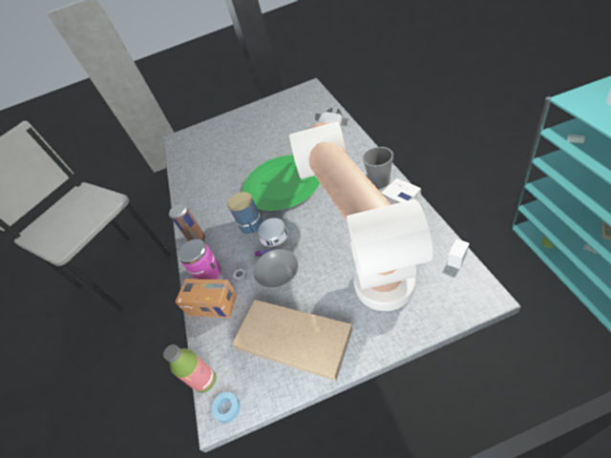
Q1. How much is the distance from the bowl seen at <276, 268> to the cup seen at <378, 172>? Give it in mm. Use a full sentence.
A1. The estimated distance from the cup seen at <378, 172> to the bowl seen at <276, 268> is 395 mm.

Q2. Estimate depth: the box seen at <401, 192>. Give it in mm. Use a full sentence.
A2. In camera coordinates, the box seen at <401, 192> has a depth of 1038 mm.

Q3. I want the one farther from the camera, the cup seen at <378, 172> or the spot at <292, 377>. Use a full sentence.
A3. Of the cup seen at <378, 172> and the spot at <292, 377>, the one farther from the camera is the cup seen at <378, 172>.

Q4. Between the spot at <496, 112> and the box seen at <401, 192>, what's the distance? Give it in mm. Use a full sentence.
A4. Measured in 3D, the distance from the spot at <496, 112> to the box seen at <401, 192> is 1734 mm.

Q5. what depth is the spot at <386, 448> at
Give it in mm. Tell me briefly.
A5. The spot at <386, 448> sits 1281 mm from the camera.

Q6. Check which of the spot at <496, 112> and the bowl seen at <276, 268> is farther from the camera. Use a full sentence.
A6. Of the spot at <496, 112> and the bowl seen at <276, 268>, the one with the larger depth is the spot at <496, 112>.

Q7. Which of the spot at <107, 320> and the spot at <366, 299> is at the greater distance from the camera? Use a full sentence.
A7. Out of the spot at <107, 320> and the spot at <366, 299>, the one further from the camera is the spot at <107, 320>.

Q8. I'd like the distance from the camera to the spot at <247, 207>. Give it in mm. Use a full sentence.
A8. The image puts the spot at <247, 207> at a depth of 1025 mm.

